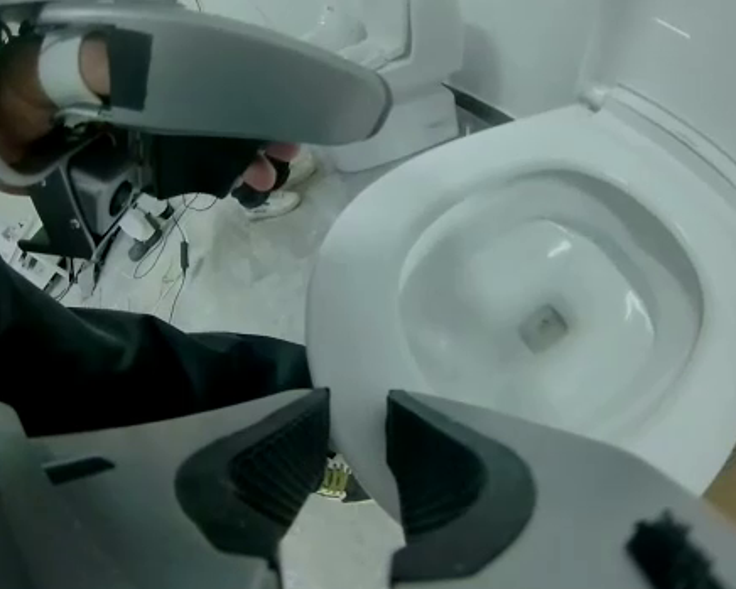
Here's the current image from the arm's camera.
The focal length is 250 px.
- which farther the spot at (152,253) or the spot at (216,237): the spot at (152,253)
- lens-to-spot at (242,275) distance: 85.9 cm
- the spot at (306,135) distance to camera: 6.2 cm
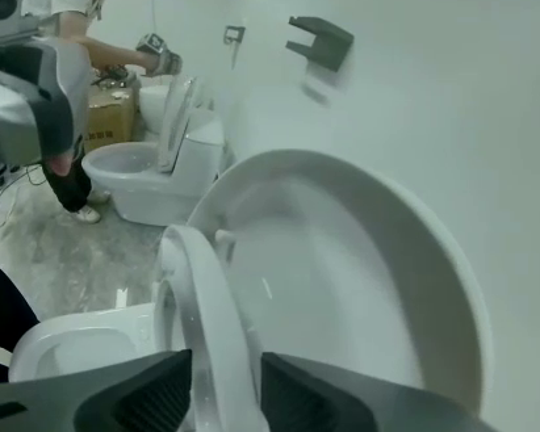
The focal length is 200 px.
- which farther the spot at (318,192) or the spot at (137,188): the spot at (137,188)
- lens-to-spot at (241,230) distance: 21.5 cm
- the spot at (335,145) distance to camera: 44.5 cm
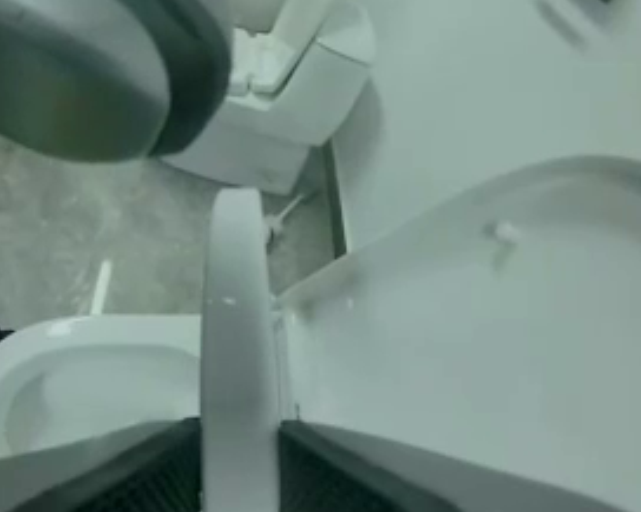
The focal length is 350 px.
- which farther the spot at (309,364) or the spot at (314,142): the spot at (314,142)
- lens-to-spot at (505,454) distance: 27.9 cm
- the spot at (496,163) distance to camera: 64.2 cm
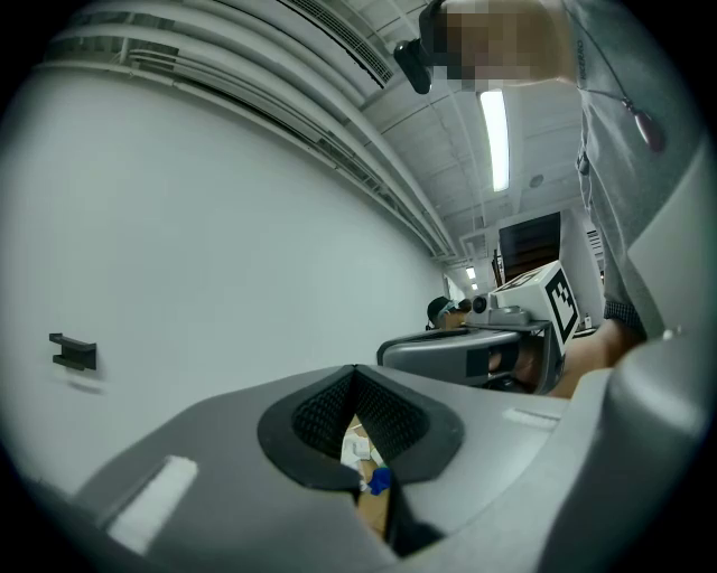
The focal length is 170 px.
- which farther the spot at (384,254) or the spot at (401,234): the spot at (401,234)
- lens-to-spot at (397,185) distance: 146.4 cm
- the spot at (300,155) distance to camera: 109.2 cm
